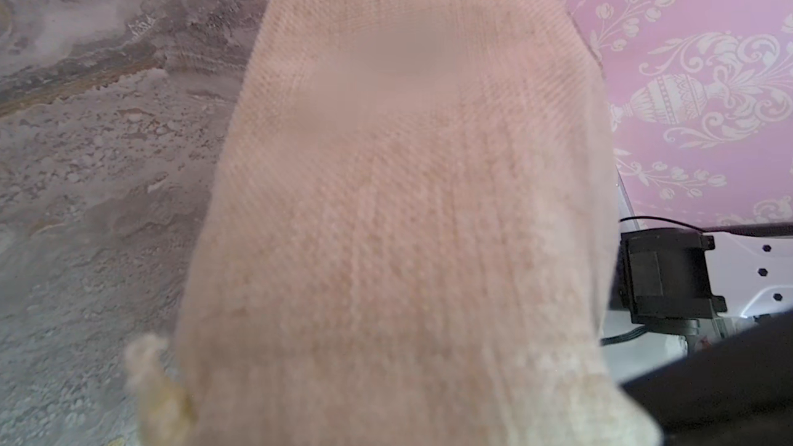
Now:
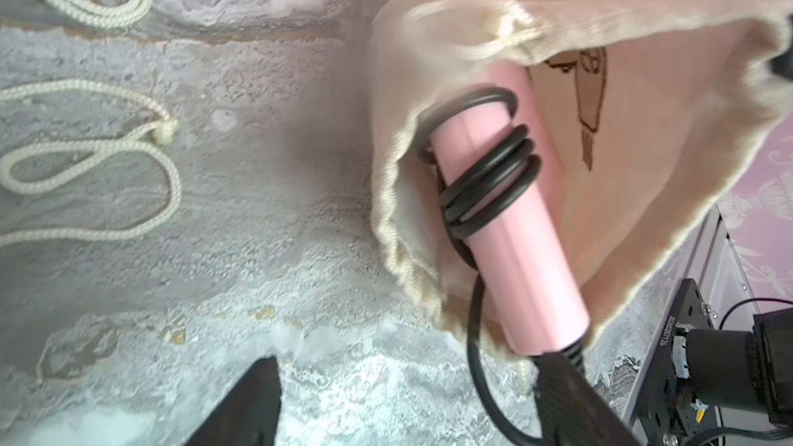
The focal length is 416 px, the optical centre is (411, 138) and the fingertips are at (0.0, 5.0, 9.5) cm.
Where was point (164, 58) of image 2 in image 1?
out of view
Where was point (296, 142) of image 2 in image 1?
[114, 227]
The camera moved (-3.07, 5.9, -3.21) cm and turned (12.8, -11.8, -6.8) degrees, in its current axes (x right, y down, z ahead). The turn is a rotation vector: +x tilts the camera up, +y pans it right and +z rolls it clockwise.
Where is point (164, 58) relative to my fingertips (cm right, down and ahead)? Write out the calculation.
Match in image 1: out of view, so can't triangulate
Depth ≈ 18.1 cm
Right of the camera ≈ -10.8 cm
Down from the camera ≈ -3.3 cm
From the fingertips = (right, down, depth) - fingertips = (-10.8, -3.3, 18.1) - (0.0, 5.0, 9.5) = (-10.8, -8.3, 8.6) cm
Between the fingers? no
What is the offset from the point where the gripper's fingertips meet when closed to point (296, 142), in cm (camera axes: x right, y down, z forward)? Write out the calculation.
Match in image 1: (114, 227)
Lens distortion: small
Corrected for the turn = (114, 227) rotated by (-12.8, 11.8, 6.8) degrees = (202, 283)
Shift in y = 283 - 142 = 141 px
Pixels from centre = 283 - 138 = 145 px
Depth = (focal length * move down - pixels from centre * move ahead) / shift = (416 * 5.9 - 145 * (-3.21)) / 141 = (2454.4 - (-465.45)) / 141 = 2919.85 / 141 = 20.7 cm
Right of the camera = (x - centre x) * depth / focal length = (296 - 411) * 20.7 / 416 = -5.7 cm
Down from the camera = (y - centre y) * depth / focal length = (142 - 138) * 20.7 / 416 = 0.2 cm
From the fingertips = (right, down, depth) - fingertips = (-5.7, 0.2, 20.7) - (0.0, 5.0, 9.5) = (-5.7, -4.8, 11.2) cm
Between the fingers? no
